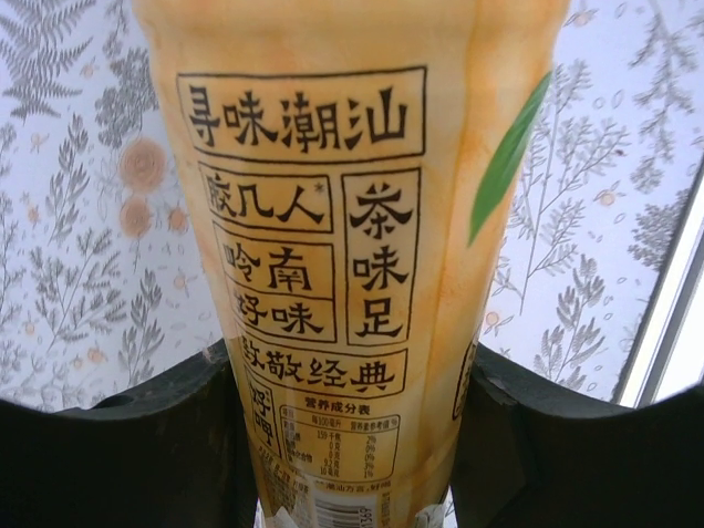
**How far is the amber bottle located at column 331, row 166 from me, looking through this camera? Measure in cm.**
5.7 centimeters

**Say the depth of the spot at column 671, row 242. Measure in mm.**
275 millimeters

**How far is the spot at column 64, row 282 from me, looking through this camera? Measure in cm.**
35.8 centimeters

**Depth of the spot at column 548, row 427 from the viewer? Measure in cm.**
6.2 centimeters

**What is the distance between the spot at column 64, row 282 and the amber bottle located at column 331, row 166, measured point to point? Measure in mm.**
385 millimeters

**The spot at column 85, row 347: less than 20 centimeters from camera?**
no

